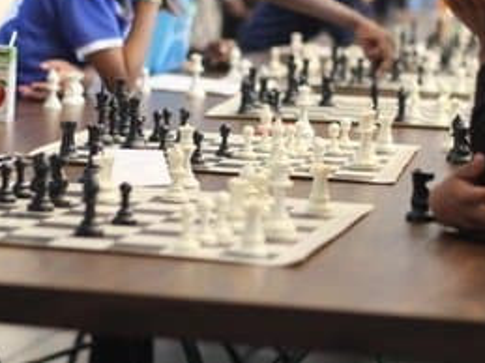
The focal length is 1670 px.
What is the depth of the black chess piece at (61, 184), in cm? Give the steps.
Endpoints: (53, 154), (61, 207)
Real span ≈ 7.1 cm
Span in pixels = √((61 - 53)² + (207 - 154)²) = 54 px
Distance = focal length × real span / span in pixels = 1670 × 7.1 / 54 = 219.6 cm
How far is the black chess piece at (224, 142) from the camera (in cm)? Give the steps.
Endpoints: (226, 124), (222, 156)
Real span ≈ 5.5 cm
Span in pixels = √((226 - 222)² + (156 - 124)²) = 32 px
Distance = focal length × real span / span in pixels = 1670 × 5.5 / 32 = 287.0 cm
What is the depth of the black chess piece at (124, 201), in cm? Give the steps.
Endpoints: (124, 182), (124, 225)
Real span ≈ 5.5 cm
Span in pixels = 225 - 182 = 43 px
Distance = focal length × real span / span in pixels = 1670 × 5.5 / 43 = 213.6 cm
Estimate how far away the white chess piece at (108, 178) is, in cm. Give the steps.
Endpoints: (106, 148), (108, 203)
Real span ≈ 7.6 cm
Span in pixels = √((108 - 106)² + (203 - 148)²) = 55 px
Distance = focal length × real span / span in pixels = 1670 × 7.6 / 55 = 230.8 cm
